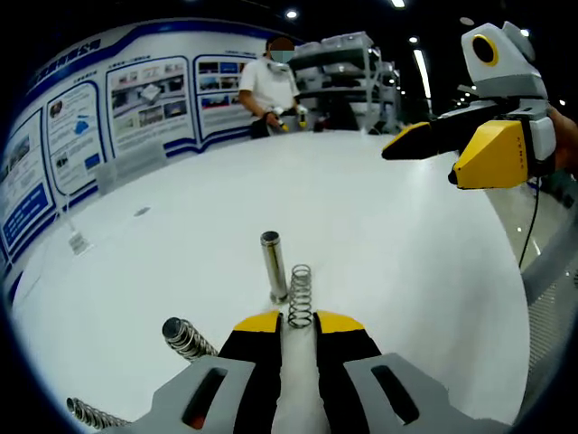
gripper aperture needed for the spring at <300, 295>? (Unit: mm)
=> roughly 18 mm
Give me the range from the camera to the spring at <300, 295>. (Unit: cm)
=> 13.8 cm, roughly.
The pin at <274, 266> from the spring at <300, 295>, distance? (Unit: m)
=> ~0.038 m
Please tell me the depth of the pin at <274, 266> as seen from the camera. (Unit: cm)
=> Roughly 11.9 cm from the viewpoint.
